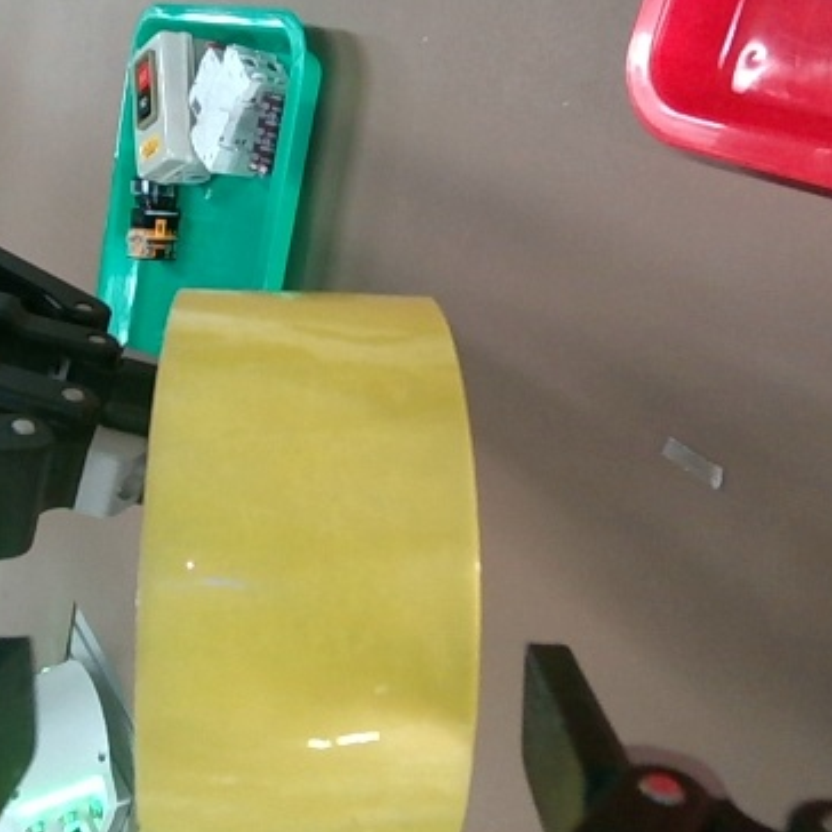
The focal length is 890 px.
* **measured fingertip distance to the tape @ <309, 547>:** 4 centimetres
